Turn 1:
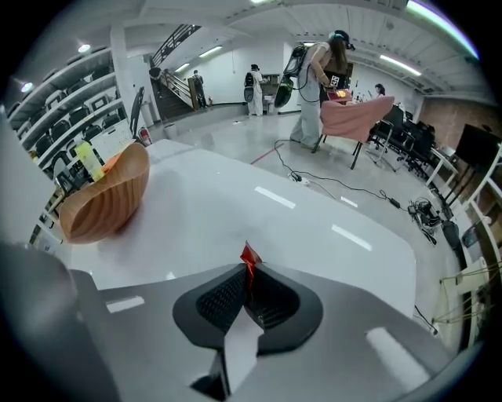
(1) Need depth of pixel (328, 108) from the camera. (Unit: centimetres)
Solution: about 87 centimetres
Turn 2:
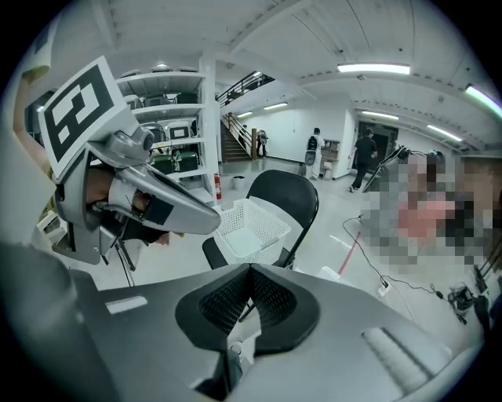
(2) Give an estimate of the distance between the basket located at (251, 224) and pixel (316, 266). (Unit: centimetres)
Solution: about 77 centimetres
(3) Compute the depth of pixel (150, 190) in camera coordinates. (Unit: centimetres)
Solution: about 7 centimetres
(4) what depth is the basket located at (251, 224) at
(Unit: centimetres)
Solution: about 70 centimetres
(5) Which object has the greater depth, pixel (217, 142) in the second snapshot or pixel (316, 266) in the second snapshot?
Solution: pixel (217, 142) in the second snapshot
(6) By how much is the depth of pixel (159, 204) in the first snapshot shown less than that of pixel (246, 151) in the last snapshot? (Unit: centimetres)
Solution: 474 centimetres
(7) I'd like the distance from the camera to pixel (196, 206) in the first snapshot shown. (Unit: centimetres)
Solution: about 19 centimetres
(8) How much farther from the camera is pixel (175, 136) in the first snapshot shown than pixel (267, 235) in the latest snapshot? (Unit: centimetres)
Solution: 143 centimetres
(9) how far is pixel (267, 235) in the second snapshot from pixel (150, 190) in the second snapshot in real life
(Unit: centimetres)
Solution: about 57 centimetres
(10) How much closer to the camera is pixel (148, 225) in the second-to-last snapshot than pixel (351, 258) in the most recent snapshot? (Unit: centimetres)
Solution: 77 centimetres
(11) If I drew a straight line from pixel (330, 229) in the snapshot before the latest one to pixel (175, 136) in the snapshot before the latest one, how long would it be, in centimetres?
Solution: about 292 centimetres
